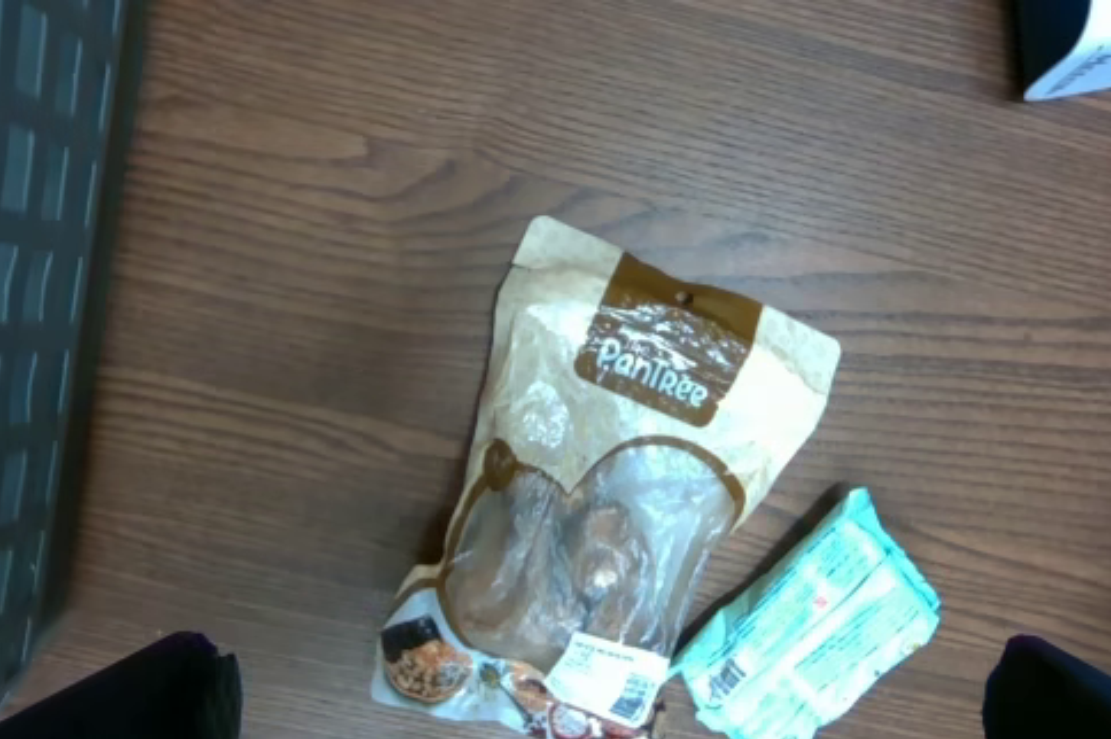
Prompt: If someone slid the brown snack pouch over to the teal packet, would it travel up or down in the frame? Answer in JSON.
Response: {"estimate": "down"}

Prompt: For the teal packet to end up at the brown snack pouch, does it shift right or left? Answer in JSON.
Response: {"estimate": "left"}

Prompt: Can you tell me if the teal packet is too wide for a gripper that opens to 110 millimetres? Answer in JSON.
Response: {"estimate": false}

